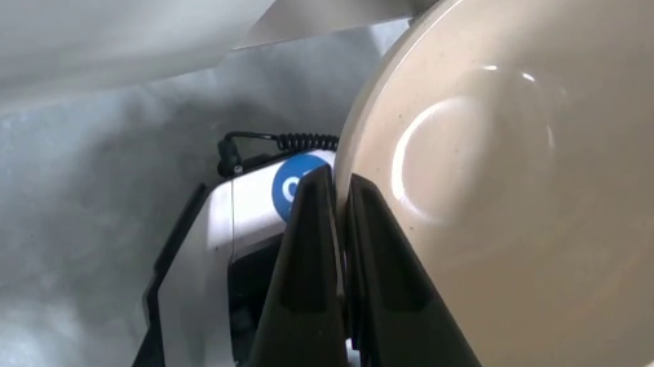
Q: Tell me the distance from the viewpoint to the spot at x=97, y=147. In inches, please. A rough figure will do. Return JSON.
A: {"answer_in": 22}
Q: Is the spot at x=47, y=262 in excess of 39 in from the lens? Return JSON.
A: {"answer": false}
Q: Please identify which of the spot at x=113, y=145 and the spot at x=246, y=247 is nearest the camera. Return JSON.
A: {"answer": "spot at x=246, y=247"}
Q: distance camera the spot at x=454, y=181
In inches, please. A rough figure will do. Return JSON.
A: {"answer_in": 6}
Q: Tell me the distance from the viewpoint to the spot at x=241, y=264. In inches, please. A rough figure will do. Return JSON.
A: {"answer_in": 19}
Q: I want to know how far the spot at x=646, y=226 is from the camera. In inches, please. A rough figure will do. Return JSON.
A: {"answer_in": 6}
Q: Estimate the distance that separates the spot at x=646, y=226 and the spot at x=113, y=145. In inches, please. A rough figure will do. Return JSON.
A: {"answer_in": 24}
